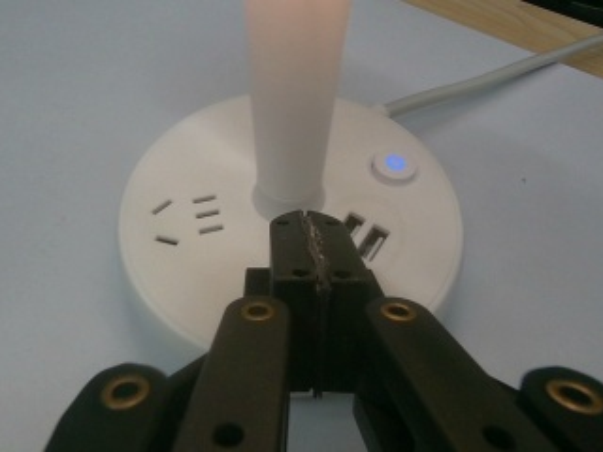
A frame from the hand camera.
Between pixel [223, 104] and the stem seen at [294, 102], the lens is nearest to the stem seen at [294, 102].
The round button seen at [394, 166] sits 14.7 cm from the camera.
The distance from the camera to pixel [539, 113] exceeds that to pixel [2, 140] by 3.3 cm.
